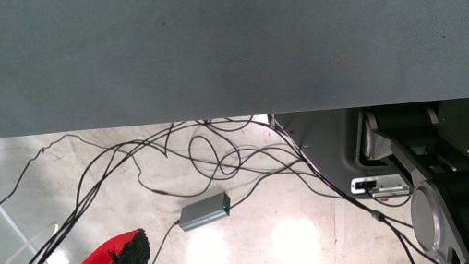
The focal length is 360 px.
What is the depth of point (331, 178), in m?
1.003
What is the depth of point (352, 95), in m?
0.224
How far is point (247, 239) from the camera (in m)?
1.622
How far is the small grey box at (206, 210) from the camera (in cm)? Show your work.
True span: about 21.2 cm
Edges: (180, 220), (229, 202)
Span in pixels = sqrt((229 - 180)^2 + (220 - 202)^2) = 52 px
Distance = focal length * true span / span in pixels = 360 * 21.2 / 52 = 146.8 cm
